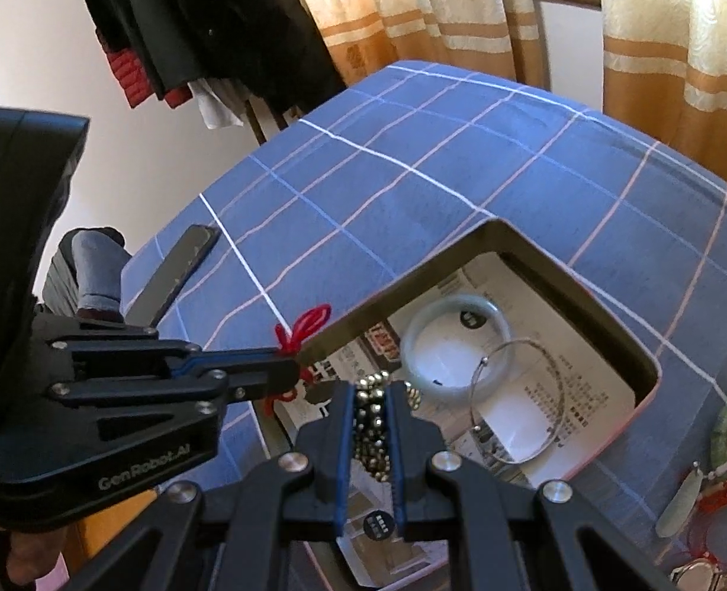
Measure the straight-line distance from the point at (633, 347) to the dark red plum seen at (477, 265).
not in this picture

